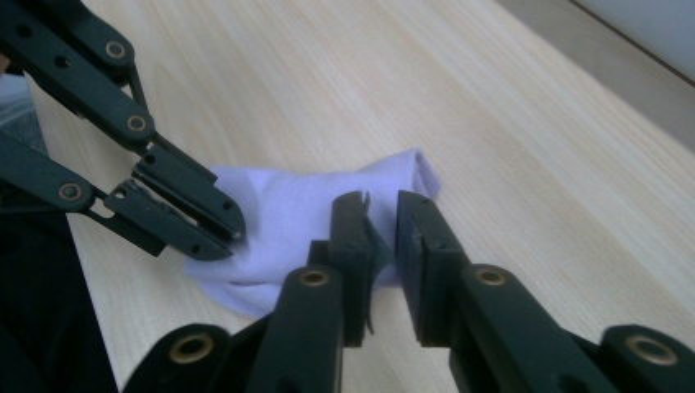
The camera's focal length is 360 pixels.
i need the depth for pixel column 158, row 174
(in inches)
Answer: The camera is 4.3 in from pixel column 158, row 174.
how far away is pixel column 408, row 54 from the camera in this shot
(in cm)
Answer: Roughly 18.3 cm from the viewpoint.
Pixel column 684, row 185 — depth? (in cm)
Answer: The camera is 14.6 cm from pixel column 684, row 185.
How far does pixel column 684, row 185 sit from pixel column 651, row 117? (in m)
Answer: It comes to 0.034 m.
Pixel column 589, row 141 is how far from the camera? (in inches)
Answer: Maybe 6.2 in.
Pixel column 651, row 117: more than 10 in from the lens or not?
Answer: no
